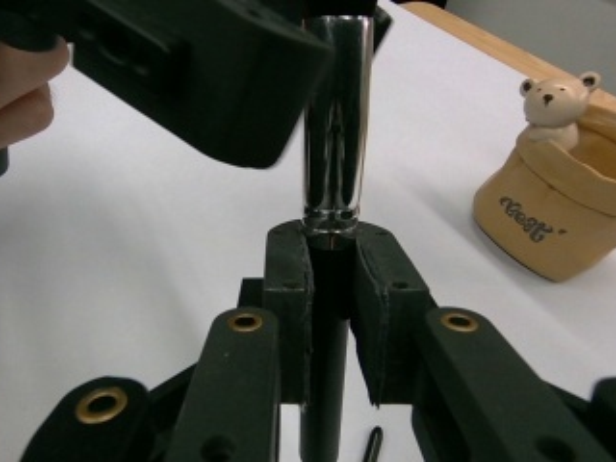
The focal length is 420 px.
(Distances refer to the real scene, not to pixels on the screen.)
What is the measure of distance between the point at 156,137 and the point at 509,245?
0.858 feet

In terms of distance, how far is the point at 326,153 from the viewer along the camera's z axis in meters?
0.088

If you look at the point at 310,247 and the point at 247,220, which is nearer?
the point at 310,247

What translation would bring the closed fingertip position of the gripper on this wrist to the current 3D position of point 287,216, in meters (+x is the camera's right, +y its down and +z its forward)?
(-0.017, -0.016, 0.163)

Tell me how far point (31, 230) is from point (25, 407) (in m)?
0.114

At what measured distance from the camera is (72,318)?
0.697 ft

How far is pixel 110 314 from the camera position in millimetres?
216

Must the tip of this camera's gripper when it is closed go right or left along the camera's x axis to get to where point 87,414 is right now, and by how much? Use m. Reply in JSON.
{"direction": "left", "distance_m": 0.033}

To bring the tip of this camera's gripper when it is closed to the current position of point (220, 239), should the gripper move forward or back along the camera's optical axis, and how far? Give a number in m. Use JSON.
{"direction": "forward", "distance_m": 0.145}

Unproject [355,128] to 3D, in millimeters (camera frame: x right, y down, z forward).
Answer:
(10, -21, 88)

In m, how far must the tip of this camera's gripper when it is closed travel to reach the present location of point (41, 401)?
0.160

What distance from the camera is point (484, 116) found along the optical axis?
14.91 inches

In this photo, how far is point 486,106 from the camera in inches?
15.38

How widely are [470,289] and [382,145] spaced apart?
0.463ft

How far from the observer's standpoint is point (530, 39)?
4.589ft

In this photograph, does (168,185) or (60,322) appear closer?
(60,322)

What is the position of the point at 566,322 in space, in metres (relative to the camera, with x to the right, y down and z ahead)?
(0.144, 0.051, 0.238)

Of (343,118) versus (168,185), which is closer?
(343,118)

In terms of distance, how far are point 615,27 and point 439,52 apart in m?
1.122

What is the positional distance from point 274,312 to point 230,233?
0.192m

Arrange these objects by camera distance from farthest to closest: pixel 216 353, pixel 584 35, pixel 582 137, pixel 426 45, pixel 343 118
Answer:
1. pixel 584 35
2. pixel 426 45
3. pixel 582 137
4. pixel 343 118
5. pixel 216 353

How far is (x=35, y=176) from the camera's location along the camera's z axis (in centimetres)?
28.1

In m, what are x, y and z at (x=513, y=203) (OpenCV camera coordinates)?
(0.118, -0.016, 0.246)

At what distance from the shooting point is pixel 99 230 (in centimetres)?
25.4

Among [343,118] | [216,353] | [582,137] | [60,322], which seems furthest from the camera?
[582,137]

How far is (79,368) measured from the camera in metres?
0.195
